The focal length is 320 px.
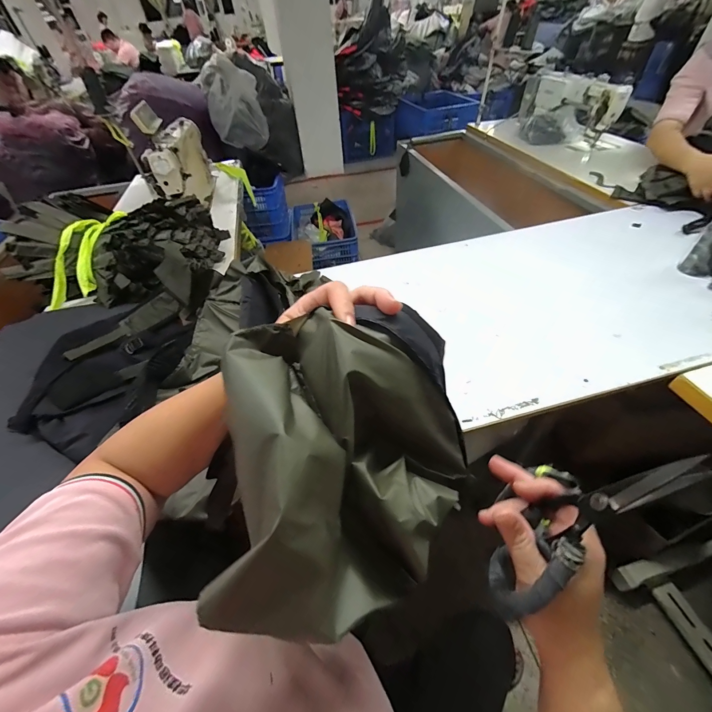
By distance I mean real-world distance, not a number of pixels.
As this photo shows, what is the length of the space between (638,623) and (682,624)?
99 mm

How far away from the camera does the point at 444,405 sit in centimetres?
28.6

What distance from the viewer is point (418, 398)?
264 millimetres

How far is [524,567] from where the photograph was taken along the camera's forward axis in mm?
242

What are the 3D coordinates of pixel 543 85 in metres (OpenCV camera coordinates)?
(0.890, -1.284, 1.538)

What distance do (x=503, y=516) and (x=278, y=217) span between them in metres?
1.99

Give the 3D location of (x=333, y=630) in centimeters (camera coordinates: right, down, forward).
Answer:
(-1.4, 17.4, 20.5)

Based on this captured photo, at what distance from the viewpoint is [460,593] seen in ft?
2.18

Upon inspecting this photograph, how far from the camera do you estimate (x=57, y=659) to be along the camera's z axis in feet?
0.59

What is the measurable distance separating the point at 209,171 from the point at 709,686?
2418 mm

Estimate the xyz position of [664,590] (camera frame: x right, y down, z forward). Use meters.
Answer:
(0.897, 0.683, 0.941)

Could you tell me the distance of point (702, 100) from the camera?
106.2cm

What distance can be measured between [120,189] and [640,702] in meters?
2.61

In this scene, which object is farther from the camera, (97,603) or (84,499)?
(84,499)

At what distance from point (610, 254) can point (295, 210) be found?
1864 mm

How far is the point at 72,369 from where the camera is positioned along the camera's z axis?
0.61 meters

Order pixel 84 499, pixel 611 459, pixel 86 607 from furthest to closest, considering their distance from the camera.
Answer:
pixel 611 459, pixel 84 499, pixel 86 607

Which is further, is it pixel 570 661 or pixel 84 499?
pixel 84 499

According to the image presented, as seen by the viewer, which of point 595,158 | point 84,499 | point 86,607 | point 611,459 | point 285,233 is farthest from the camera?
point 285,233

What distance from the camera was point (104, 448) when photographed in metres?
0.32

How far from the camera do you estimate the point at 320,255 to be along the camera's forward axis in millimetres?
2024

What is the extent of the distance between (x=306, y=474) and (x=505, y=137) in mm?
2064
